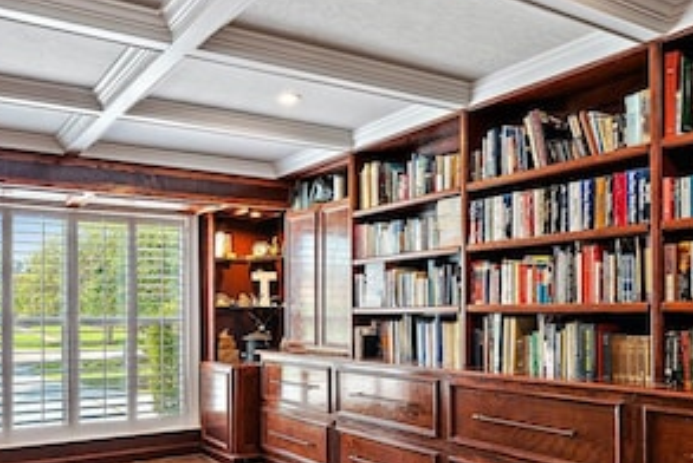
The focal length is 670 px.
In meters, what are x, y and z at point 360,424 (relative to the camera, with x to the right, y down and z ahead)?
(0.07, 1.19, 4.07)

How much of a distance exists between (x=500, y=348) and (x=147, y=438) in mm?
3057

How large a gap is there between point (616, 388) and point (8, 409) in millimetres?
4105

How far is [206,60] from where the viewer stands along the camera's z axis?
3075 millimetres

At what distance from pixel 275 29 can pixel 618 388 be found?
2.04m

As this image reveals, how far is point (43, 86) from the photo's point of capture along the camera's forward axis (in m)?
3.45

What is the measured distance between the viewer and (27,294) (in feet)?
16.1

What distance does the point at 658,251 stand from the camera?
2933 millimetres

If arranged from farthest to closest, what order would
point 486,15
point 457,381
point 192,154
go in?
point 192,154 → point 457,381 → point 486,15

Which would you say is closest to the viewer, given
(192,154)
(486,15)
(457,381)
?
(486,15)

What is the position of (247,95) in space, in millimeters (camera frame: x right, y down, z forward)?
(-573, -736, 3830)

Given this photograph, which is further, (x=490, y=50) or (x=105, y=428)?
(x=105, y=428)

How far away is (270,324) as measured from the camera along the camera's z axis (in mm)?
5908

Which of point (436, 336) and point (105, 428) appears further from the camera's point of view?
point (105, 428)

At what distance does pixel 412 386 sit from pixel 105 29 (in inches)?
92.3

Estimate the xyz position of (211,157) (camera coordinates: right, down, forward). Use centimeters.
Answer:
(-103, -54, 505)

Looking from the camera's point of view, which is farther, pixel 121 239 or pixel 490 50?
pixel 121 239

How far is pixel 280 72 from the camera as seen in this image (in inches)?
124

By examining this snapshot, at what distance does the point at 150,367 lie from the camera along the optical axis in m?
5.38

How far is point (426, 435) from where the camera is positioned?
3590mm

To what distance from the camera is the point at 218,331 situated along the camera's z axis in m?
5.67

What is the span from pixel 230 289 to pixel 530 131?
3.18m

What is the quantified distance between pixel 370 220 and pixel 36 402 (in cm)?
286
